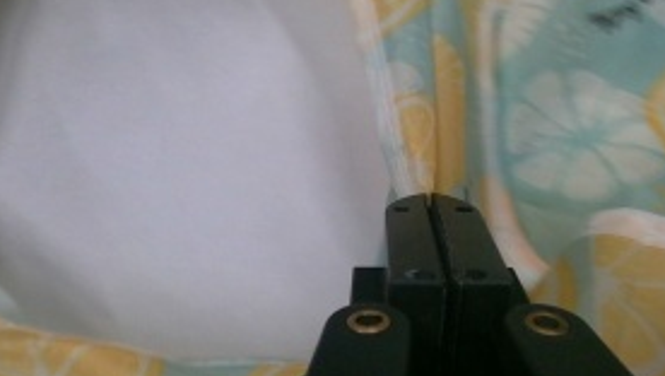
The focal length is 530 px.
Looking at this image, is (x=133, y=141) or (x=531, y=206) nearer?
(x=531, y=206)

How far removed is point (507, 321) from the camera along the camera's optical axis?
2.61 inches

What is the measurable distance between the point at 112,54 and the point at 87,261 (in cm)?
7.1

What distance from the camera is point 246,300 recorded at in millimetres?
135

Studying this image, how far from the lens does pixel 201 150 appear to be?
157mm

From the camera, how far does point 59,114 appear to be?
0.545 ft

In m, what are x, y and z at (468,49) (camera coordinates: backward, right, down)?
(-0.148, 0.039, -0.040)

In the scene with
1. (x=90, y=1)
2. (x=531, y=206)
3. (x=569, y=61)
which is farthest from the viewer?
(x=90, y=1)

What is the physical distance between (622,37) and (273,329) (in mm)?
135

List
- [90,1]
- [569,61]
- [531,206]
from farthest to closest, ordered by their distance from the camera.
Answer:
[90,1]
[569,61]
[531,206]

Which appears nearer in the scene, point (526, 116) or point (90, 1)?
point (526, 116)

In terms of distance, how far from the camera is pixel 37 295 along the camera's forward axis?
14.1cm

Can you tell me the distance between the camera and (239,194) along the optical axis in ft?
0.49

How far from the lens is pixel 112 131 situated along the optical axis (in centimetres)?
16.2

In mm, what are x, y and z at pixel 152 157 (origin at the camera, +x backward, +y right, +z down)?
(-157, -52, -9)

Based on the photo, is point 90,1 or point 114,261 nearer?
point 114,261

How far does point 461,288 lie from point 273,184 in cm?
8.6

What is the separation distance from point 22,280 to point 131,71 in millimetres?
70

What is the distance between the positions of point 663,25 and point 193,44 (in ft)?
0.49

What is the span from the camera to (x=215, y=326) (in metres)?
0.13

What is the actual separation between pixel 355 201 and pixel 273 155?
0.03m

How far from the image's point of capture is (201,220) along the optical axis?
0.480 feet

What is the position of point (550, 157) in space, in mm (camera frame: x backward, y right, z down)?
(-133, 57, -8)
